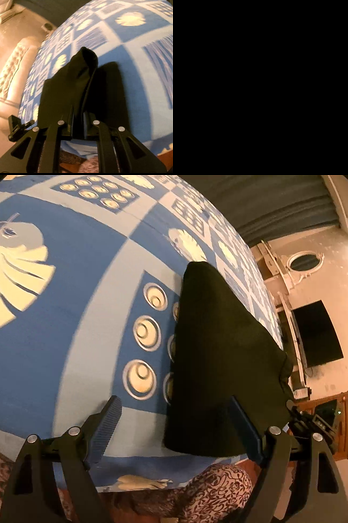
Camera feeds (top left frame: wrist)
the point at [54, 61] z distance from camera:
0.517m.
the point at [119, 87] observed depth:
0.171m.
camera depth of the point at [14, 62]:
1.031m.
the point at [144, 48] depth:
0.156m.
